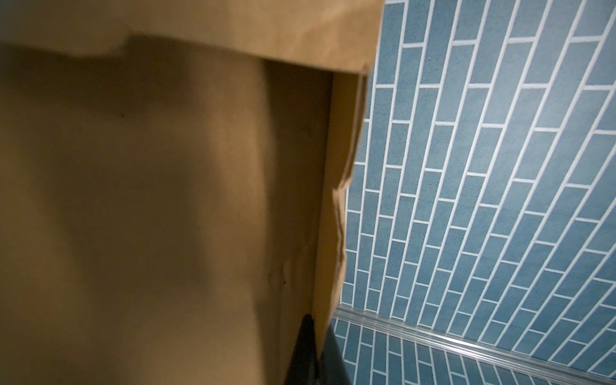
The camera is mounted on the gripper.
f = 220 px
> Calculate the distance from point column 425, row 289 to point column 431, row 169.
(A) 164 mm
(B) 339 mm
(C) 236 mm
(B)
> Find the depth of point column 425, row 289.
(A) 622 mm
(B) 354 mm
(A)
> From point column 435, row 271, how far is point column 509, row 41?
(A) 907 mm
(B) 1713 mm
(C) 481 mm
(C)
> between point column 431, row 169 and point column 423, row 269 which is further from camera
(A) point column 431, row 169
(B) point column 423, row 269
(B)
